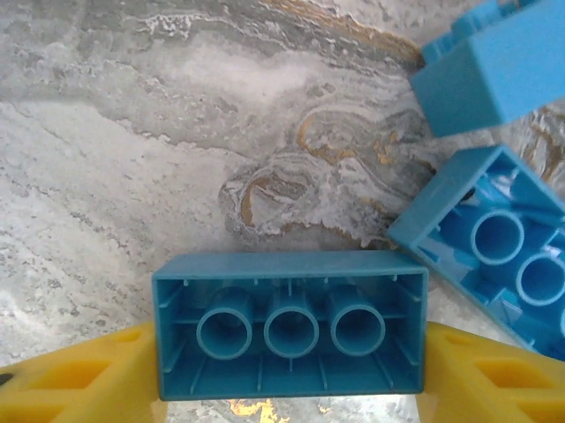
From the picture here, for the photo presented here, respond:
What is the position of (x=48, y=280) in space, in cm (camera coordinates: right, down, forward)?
(-7.0, 2.0, 10.1)

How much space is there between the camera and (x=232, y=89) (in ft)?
0.318

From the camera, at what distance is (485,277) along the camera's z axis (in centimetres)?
9.3

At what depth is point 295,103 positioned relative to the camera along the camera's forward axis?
0.098 metres

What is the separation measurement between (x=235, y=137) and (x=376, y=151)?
0.041 metres

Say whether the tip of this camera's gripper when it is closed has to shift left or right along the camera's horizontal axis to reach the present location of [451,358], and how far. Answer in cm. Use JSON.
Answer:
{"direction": "right", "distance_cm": 3.3}

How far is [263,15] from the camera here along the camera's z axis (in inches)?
3.73

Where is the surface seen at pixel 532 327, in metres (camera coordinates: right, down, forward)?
(0.067, 0.031, 0.093)

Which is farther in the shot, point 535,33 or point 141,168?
point 141,168

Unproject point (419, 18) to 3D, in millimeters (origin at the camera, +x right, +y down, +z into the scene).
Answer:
(37, -54, 96)

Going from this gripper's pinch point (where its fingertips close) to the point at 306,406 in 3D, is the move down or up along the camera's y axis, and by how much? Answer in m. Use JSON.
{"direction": "down", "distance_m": 0.027}

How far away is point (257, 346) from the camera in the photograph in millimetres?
91

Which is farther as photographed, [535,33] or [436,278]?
[436,278]

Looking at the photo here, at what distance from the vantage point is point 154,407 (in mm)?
83

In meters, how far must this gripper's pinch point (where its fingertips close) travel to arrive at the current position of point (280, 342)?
0.011

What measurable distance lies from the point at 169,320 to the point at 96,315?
34mm

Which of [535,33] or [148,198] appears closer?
[535,33]

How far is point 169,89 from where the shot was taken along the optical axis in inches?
3.78

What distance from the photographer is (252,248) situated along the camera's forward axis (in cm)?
10.2

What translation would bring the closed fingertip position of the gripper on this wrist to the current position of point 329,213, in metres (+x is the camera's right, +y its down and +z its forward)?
(0.011, -0.035, 0.009)

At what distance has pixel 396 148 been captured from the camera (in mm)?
100

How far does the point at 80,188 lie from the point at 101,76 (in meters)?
0.032

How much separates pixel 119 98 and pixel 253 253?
2.27 inches

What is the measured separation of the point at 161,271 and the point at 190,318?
0.046 ft

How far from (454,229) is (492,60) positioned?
0.040 metres
